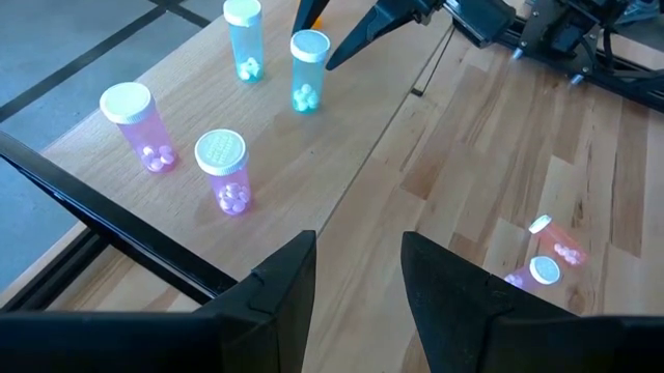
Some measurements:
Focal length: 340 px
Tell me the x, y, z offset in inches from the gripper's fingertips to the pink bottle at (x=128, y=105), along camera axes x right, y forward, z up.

[-4.8, 2.9, 2.6]

